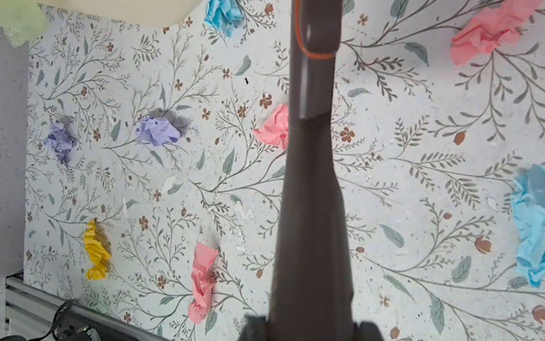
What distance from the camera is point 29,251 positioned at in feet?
2.529

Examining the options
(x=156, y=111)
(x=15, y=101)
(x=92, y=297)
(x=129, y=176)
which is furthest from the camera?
(x=15, y=101)

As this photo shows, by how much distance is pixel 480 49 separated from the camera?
0.281 meters

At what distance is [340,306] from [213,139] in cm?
39.9

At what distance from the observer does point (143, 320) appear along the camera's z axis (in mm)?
572

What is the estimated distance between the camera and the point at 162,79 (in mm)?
528

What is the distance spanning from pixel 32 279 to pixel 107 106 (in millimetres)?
360

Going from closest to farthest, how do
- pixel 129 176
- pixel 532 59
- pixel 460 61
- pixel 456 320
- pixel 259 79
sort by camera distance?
pixel 532 59
pixel 460 61
pixel 456 320
pixel 259 79
pixel 129 176

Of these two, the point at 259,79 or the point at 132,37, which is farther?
the point at 132,37

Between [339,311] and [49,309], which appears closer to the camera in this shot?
[339,311]

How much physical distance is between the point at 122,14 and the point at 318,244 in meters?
0.430

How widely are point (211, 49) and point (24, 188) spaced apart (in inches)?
22.99

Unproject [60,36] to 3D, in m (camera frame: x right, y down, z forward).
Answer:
(-0.361, -0.219, 0.690)

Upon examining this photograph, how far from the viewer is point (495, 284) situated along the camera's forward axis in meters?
0.295

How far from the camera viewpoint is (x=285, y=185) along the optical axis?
4.61 inches

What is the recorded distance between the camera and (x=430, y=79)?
0.313 m

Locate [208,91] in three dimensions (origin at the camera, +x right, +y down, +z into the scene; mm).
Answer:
(-76, -92, 476)

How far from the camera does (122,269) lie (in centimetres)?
59.7

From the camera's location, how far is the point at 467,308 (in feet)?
1.016

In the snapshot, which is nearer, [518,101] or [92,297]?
[518,101]

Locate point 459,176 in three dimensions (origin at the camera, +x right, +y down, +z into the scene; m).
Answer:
(0.153, 0.004, 0.305)

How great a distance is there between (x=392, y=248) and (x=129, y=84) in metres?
0.425

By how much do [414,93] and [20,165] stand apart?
804mm
